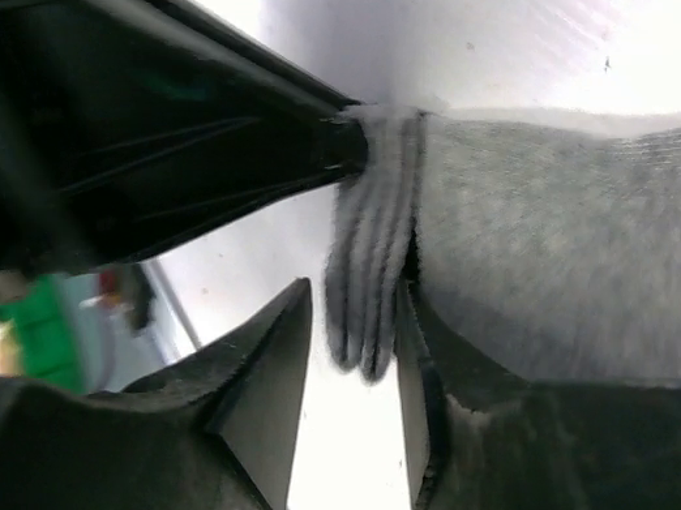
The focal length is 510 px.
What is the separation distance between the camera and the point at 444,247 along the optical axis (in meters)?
0.139

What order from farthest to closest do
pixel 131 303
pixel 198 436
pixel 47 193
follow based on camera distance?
pixel 131 303 > pixel 47 193 > pixel 198 436

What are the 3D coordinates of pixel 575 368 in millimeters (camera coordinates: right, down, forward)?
(55, 27, 118)

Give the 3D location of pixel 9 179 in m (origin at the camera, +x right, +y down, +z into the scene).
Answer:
(-0.070, -0.016, 0.112)

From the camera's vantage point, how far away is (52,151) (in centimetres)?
11.5

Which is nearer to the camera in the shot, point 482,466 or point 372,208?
point 482,466

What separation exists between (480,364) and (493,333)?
0.050m

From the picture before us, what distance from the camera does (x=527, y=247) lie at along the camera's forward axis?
0.399 ft

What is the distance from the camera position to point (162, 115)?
12.1 centimetres

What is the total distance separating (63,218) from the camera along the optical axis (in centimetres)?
11.9

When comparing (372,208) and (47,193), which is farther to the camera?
(372,208)

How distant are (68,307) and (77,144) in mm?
692

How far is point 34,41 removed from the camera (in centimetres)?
10.5

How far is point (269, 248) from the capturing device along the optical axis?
23.4 cm

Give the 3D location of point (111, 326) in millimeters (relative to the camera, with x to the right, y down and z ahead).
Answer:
(-231, 72, 535)

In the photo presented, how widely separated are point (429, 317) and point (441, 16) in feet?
0.253

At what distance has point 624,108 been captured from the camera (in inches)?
3.86

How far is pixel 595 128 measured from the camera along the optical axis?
0.104 m

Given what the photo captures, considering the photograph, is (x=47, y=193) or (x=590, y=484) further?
(x=47, y=193)

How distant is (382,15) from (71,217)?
98 millimetres

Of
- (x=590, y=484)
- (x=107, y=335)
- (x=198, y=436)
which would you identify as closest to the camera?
(x=590, y=484)
